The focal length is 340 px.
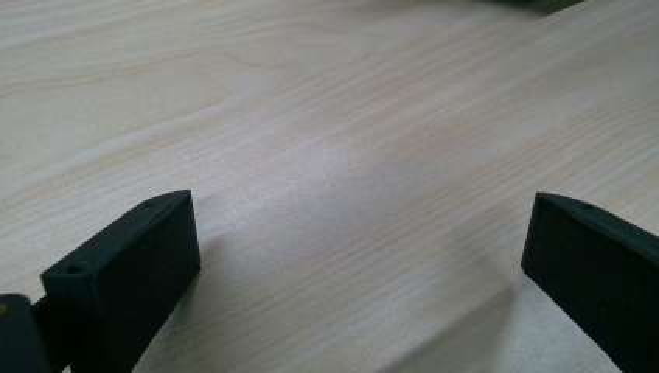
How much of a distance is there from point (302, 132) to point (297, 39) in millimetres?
60

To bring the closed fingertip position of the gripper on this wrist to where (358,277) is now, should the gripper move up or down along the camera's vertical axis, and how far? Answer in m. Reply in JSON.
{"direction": "down", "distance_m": 0.023}

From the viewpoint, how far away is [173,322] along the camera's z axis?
0.341 ft

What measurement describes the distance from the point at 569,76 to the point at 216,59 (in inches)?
7.06

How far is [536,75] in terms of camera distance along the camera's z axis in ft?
0.57

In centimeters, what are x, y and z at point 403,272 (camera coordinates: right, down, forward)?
(2.5, 3.0, 11.7)

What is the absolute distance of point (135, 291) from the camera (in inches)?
2.65

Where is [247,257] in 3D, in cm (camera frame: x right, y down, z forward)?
(-2.8, 2.4, 11.6)

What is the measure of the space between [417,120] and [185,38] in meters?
0.12

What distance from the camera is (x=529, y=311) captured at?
113 millimetres

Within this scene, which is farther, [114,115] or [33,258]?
[114,115]

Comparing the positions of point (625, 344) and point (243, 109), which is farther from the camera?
point (243, 109)

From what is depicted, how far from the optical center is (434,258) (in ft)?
0.39

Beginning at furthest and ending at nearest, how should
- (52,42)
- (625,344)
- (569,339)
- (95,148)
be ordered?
(52,42) → (95,148) → (569,339) → (625,344)

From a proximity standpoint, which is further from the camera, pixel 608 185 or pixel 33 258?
pixel 608 185

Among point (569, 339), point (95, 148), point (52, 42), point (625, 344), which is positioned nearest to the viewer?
point (625, 344)

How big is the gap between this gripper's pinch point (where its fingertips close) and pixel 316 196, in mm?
22

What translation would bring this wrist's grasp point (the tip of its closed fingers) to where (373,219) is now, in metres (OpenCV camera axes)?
(0.007, 0.005, 0.013)

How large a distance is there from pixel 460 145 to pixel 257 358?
115 millimetres

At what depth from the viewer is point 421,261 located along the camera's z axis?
0.391 feet

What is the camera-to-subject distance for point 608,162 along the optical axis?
0.15 m

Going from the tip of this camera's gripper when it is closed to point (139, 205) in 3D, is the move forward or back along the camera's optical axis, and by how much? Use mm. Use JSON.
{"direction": "back", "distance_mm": 32}

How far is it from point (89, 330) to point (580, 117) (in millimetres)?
200

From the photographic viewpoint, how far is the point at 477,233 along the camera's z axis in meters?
0.13

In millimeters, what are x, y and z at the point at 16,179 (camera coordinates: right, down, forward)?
(-116, -3, 124)

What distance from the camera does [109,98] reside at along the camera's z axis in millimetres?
145
